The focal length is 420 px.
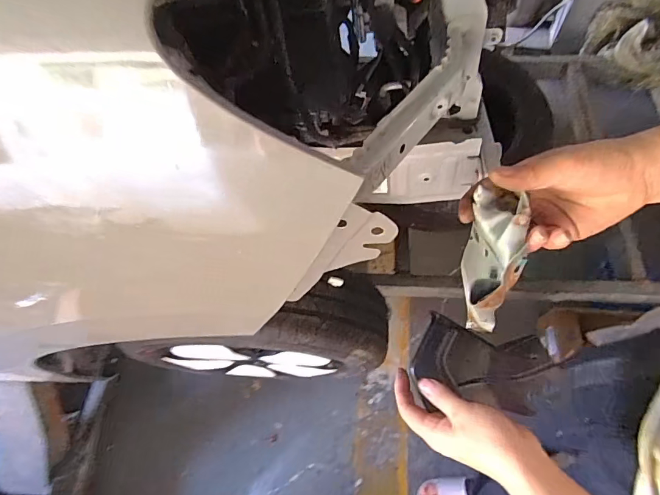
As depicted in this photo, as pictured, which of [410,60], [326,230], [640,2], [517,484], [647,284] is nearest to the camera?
[517,484]

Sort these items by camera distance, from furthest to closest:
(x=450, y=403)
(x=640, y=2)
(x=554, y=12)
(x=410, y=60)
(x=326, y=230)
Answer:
(x=554, y=12), (x=640, y=2), (x=410, y=60), (x=326, y=230), (x=450, y=403)

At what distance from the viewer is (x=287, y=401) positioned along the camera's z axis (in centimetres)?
127.9

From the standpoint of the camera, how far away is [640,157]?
0.323 m

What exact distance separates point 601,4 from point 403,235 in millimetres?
1130

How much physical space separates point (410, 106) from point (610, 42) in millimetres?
1461

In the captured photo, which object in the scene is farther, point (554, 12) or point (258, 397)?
point (554, 12)

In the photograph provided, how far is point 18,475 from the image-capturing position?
1042 mm

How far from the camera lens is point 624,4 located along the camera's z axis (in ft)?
4.664

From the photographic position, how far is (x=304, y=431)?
122.9cm

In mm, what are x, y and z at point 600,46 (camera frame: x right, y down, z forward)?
(965, -715, 1498)

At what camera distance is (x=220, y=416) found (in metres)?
1.296

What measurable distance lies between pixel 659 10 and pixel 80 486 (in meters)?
2.307

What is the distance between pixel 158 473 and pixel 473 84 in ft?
4.252

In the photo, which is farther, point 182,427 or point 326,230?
point 182,427

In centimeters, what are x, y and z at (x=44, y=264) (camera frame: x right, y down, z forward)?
(-32.1, 2.0, 47.2)

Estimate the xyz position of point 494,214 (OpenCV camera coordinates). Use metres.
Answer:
(0.141, -0.028, 0.361)

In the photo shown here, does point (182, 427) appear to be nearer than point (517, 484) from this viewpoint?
No

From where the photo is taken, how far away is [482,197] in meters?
0.364

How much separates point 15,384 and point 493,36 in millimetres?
1287

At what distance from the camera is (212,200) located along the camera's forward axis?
52.0 centimetres

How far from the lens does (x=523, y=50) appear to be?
5.458ft

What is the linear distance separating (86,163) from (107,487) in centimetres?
97.1
